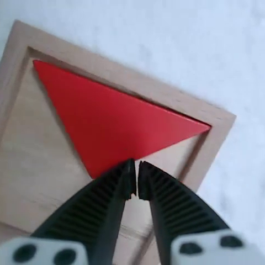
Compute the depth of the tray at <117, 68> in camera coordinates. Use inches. 5.1 inches or so.
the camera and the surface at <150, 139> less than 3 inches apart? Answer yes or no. no
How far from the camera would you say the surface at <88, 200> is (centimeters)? That's 9.9 centimeters.
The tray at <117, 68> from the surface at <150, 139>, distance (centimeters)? Best guess: 4.1 centimeters.
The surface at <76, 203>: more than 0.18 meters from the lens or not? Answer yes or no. no
